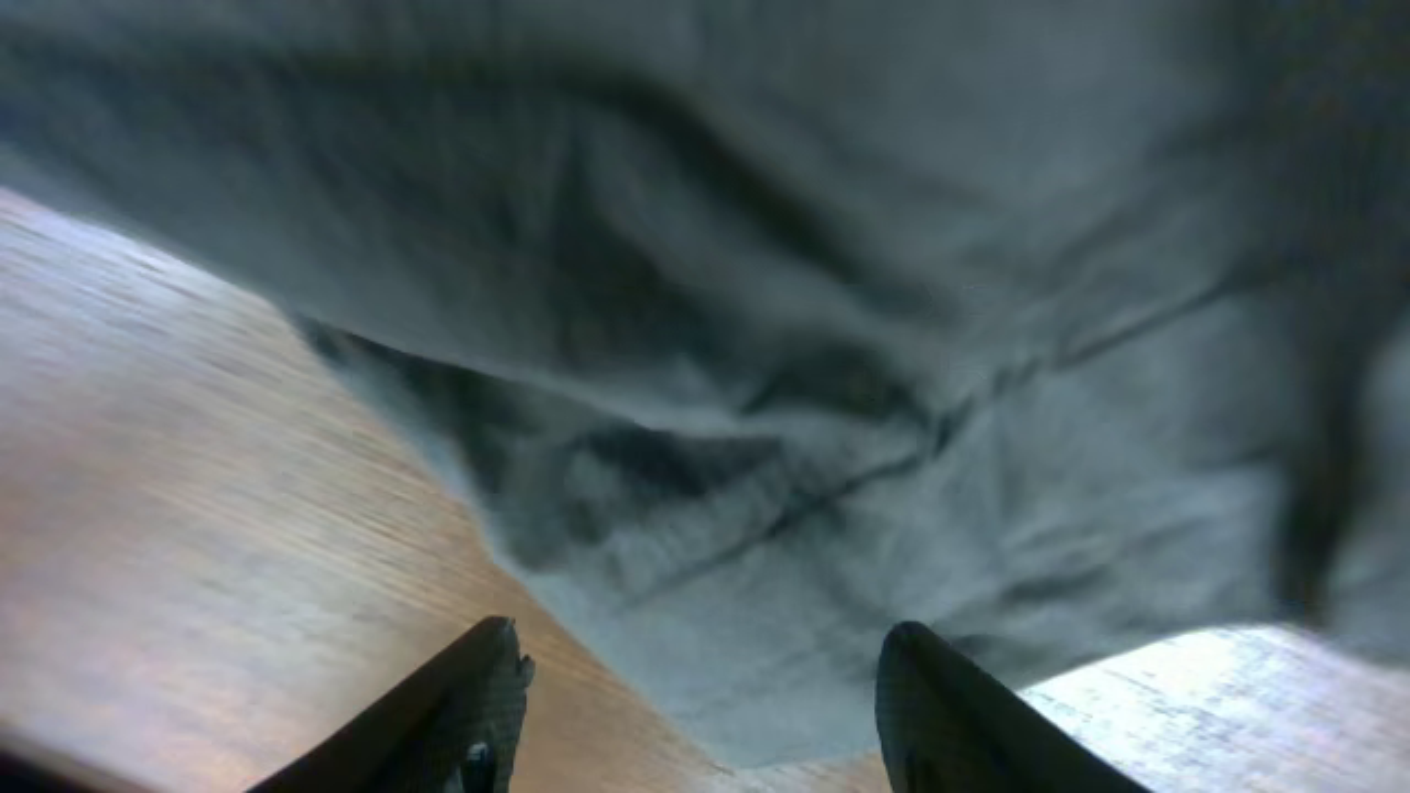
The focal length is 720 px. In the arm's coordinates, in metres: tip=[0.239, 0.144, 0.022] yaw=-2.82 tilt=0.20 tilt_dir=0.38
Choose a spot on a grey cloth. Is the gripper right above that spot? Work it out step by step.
Grey cloth: at (728, 397)
Going straight down, the gripper lands at: (735, 520)
Gap right in the image ≈ -0.002 m
Gap up in the image ≈ 0.024 m
Image right, in the arm's axes = (cos(yaw), sin(yaw)) = (cos(-2.82), sin(-2.82)) = (-0.949, -0.316)
Image up, in the arm's axes = (-sin(yaw), cos(yaw)) = (0.316, -0.949)
Move = gap right * image right + gap up * image up = -0.002 * (-0.949, -0.316) + 0.024 * (0.316, -0.949) = (0.009, -0.022) m
Target = tip + move = (0.239, 0.144) + (0.009, -0.022) = (0.248, 0.122) m
Length of the move = sqrt(0.009^2 + (-0.022)^2) = 0.024 m
Lined up (within 0.02 m)? 0.024 >= 0.02, so no
